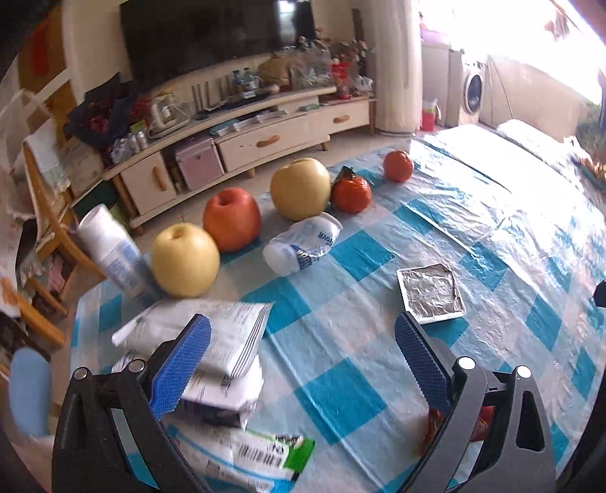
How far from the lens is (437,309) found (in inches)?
7.38

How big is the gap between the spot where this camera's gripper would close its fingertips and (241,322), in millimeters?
81

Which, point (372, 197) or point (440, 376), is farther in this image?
point (372, 197)

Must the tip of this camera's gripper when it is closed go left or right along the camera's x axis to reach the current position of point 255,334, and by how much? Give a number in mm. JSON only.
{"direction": "left", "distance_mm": 40}

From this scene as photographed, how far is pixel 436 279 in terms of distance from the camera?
0.674ft

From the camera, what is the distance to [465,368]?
60 millimetres

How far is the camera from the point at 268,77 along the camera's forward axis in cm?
117.5

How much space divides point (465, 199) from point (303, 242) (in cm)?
27.5

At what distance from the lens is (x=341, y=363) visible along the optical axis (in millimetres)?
179

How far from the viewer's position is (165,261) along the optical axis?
7.94 inches

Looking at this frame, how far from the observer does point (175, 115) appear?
3.188 ft

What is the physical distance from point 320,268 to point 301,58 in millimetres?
1446

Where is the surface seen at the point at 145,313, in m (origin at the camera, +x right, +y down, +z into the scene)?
(-0.164, 0.064, 0.193)

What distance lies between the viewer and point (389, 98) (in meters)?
1.342

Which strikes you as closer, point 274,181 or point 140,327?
point 140,327

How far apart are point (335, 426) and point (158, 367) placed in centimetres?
14.4

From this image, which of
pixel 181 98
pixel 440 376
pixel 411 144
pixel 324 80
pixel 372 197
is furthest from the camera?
pixel 324 80

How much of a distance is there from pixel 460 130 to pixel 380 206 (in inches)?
21.26

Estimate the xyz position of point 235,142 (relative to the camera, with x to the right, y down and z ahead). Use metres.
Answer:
(-0.374, -0.591, 1.131)

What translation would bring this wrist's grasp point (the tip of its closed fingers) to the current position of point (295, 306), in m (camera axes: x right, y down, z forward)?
(-0.009, 0.020, 0.094)

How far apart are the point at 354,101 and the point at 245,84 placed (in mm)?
732

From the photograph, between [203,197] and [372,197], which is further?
[203,197]

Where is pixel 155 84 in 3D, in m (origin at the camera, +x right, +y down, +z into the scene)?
(-0.852, -0.951, 0.870)

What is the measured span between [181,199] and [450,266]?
1.288 meters

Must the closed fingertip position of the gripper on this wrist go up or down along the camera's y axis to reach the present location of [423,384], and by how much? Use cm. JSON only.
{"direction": "down", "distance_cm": 2.0}

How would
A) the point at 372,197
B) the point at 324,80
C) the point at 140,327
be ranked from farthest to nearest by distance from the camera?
the point at 324,80 → the point at 372,197 → the point at 140,327

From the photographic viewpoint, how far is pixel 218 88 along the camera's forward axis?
1141mm
